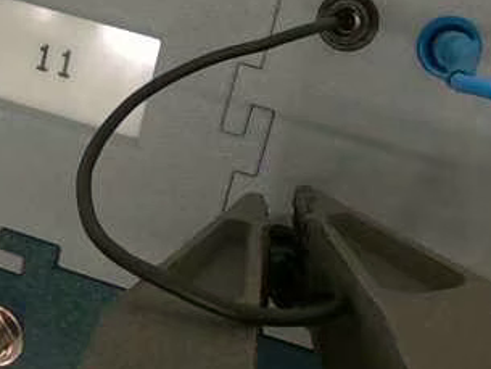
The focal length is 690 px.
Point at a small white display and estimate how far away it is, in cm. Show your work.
Pixel: (52, 62)
Endpoints: (41, 109), (67, 14)
Span in the image = √((67 - 41)² + (109 - 14)²) = 98 px
Actual span ≈ 2.5 cm
Depth = focal length · actual span / span in the image = 690 · 2.5 / 98 = 17.6 cm
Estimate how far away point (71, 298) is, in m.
0.17
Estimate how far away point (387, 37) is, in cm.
15.5
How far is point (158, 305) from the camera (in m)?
0.09
